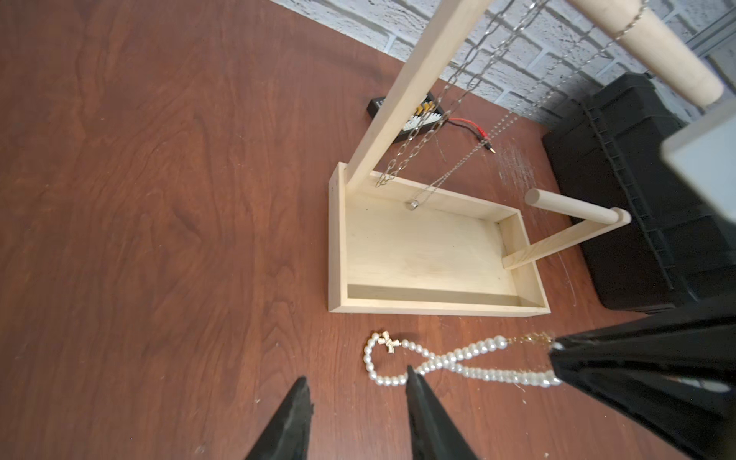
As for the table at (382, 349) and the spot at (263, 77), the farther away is the spot at (263, 77).
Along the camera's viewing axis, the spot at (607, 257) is 0.468 m out.
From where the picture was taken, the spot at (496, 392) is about 0.308 m away.
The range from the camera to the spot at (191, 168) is 0.258 m.
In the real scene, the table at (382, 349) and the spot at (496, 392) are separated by 0.158 m, point to point.
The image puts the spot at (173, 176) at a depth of 0.248 m.
